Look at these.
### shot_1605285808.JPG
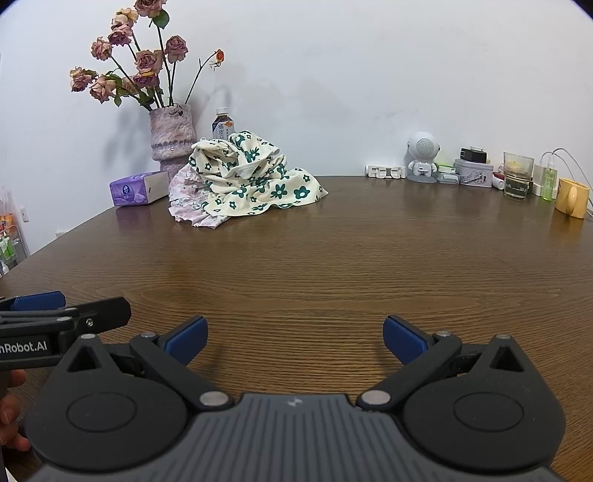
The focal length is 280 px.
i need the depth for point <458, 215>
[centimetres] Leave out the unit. 41
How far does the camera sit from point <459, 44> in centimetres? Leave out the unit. 52
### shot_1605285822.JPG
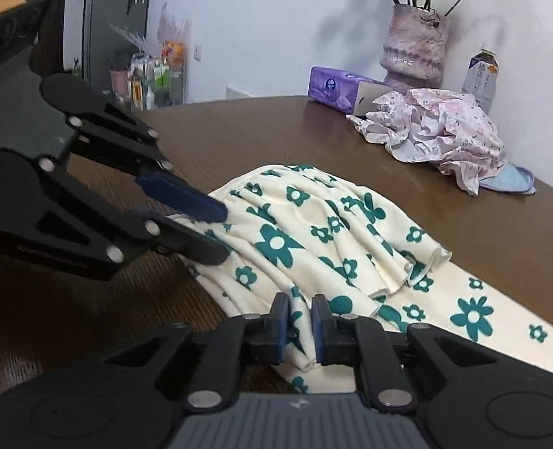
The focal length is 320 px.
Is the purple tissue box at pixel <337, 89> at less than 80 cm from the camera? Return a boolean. true
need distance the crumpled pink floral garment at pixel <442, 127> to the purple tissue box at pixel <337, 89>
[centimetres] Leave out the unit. 23
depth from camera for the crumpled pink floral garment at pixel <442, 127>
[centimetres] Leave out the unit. 40
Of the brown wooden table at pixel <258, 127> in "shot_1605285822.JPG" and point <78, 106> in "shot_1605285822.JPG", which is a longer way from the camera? brown wooden table at pixel <258, 127> in "shot_1605285822.JPG"
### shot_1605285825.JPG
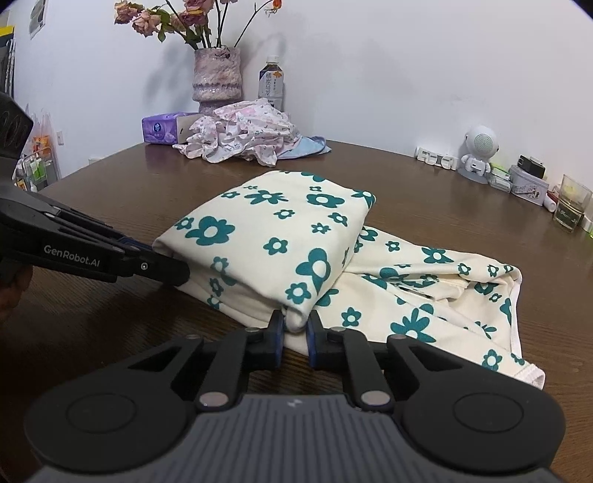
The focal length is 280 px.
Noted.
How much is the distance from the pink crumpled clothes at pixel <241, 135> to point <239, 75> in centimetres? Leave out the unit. 33
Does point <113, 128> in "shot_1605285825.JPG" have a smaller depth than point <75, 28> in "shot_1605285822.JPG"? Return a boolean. true
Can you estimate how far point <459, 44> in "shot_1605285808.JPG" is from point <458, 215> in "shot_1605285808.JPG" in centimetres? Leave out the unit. 57
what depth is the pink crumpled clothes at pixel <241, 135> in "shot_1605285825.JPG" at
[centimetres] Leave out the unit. 45
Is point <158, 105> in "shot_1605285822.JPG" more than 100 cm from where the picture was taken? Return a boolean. true
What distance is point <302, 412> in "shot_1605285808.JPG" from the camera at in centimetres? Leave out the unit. 5
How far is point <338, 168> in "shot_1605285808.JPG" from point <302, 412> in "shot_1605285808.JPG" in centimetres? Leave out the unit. 75
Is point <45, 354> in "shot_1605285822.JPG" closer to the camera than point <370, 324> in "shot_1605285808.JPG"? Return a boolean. true
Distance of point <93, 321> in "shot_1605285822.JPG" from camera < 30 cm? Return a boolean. true
